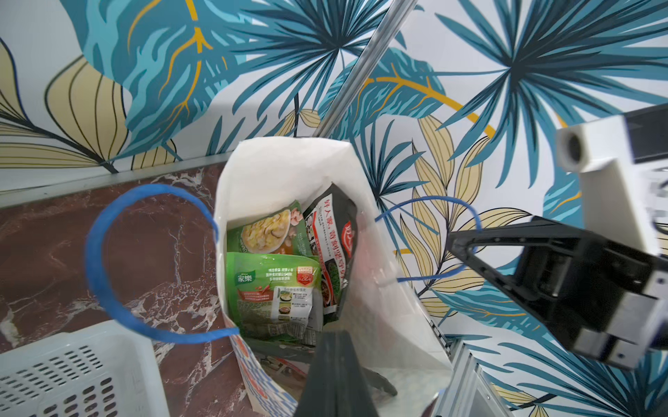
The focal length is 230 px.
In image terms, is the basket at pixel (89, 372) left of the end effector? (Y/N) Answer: Y
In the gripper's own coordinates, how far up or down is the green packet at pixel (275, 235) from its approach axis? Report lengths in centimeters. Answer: down by 14.2 centimeters
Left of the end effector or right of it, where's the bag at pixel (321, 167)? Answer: left
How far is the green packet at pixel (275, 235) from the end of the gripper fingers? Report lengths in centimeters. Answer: 33.8 centimeters
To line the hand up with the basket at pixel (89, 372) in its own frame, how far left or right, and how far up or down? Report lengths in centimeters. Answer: left by 30.3 centimeters, then down by 21.3 centimeters
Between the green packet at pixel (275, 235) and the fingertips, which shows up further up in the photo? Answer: the green packet at pixel (275, 235)
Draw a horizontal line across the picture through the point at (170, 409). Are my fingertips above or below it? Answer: above
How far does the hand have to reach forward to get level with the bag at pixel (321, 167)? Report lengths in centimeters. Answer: 29.4 centimeters
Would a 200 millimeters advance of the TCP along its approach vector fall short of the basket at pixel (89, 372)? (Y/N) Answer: N
